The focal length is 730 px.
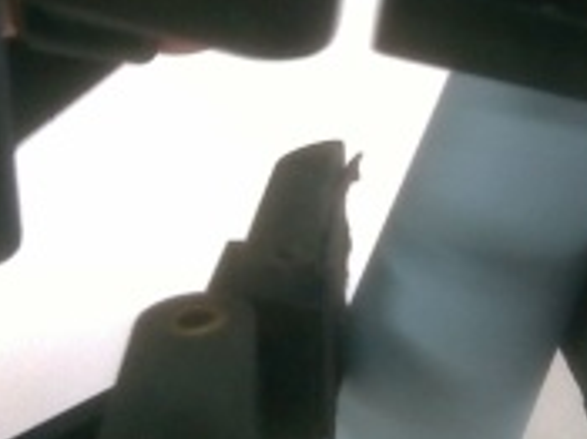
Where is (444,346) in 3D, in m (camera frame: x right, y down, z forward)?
(0.019, 0.016, 0.089)

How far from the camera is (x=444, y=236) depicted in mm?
86

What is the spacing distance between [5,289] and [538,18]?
0.307 m

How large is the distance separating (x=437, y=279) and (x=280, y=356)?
21mm

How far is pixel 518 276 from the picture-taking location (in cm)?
8.5

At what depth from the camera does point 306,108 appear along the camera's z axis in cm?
28.6

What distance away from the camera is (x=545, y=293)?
0.285 ft

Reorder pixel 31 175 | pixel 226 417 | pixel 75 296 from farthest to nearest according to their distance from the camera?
pixel 31 175
pixel 75 296
pixel 226 417

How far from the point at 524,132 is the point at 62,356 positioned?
0.692 feet

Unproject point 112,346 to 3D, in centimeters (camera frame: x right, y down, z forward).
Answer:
(-5.7, 4.0, 24.5)

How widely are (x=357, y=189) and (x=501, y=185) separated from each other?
15.1 cm

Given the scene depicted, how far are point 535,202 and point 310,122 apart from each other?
0.656ft

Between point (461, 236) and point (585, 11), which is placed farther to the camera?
point (461, 236)

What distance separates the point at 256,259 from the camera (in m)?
0.091

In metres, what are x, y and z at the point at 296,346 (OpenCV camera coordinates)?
(0.001, 0.014, 0.085)

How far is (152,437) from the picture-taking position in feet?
0.216

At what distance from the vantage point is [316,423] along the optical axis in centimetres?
8.9

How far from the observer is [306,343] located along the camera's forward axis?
3.34 inches

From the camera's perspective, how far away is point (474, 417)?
0.093 meters

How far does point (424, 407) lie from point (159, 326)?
3.5 cm

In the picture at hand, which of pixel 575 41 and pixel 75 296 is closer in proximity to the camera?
pixel 575 41

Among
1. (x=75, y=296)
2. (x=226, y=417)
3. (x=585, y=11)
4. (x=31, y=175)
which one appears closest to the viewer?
(x=585, y=11)
